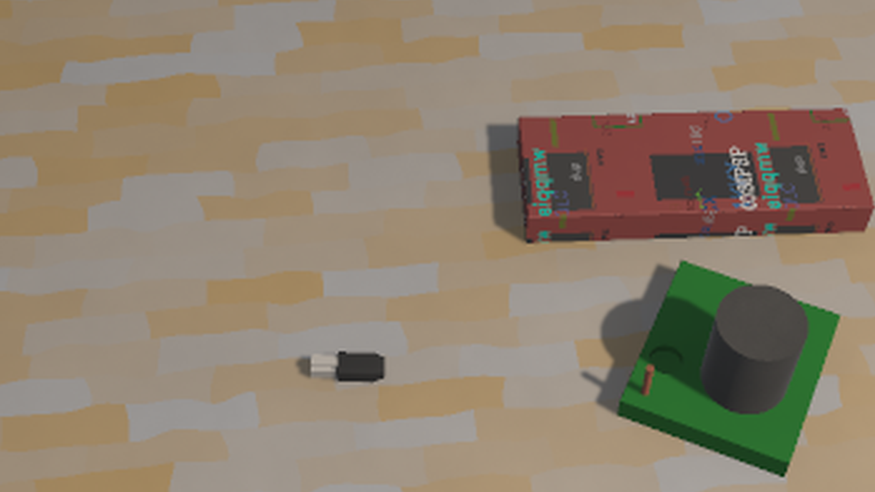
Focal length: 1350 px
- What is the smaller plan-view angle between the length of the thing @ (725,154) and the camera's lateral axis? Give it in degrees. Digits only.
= 2
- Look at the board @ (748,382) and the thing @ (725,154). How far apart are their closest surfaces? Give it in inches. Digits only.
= 1.1
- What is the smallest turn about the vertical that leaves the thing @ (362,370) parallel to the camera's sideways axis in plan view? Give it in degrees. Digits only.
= 2
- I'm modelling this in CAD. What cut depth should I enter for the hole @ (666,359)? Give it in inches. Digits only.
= 0.2
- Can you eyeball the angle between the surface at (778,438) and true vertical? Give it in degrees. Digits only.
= 90
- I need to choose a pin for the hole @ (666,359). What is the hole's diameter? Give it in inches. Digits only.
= 0.8
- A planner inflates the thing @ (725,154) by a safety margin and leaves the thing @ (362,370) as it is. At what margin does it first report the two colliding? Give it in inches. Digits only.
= 4.8
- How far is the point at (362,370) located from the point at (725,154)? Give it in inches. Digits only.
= 10.5
